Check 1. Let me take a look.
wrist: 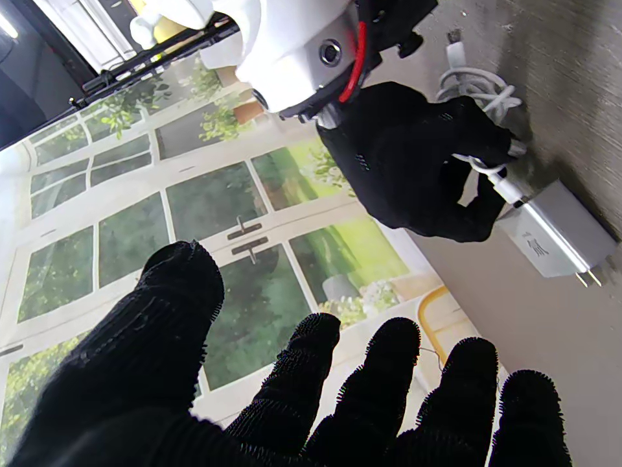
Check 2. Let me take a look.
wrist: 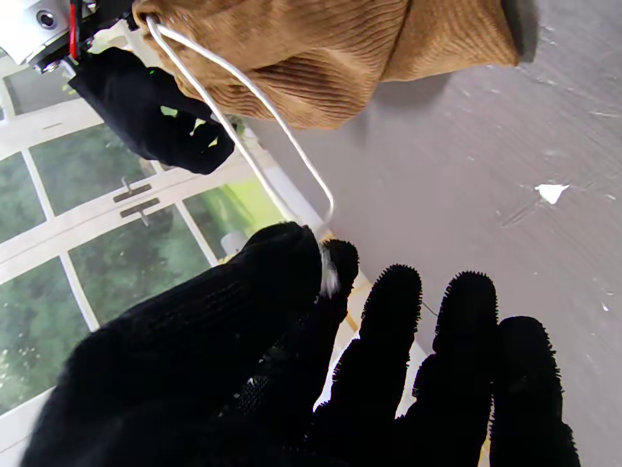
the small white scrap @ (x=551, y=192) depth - 20.3 cm
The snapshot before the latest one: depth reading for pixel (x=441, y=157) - 21.1 cm
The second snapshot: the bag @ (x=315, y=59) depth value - 20.3 cm
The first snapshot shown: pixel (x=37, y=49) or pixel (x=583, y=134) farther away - pixel (x=37, y=49)
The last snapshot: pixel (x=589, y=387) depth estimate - 25.5 cm
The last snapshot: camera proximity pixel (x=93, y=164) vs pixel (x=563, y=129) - pixel (x=563, y=129)
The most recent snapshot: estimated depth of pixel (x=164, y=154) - 34.5 cm
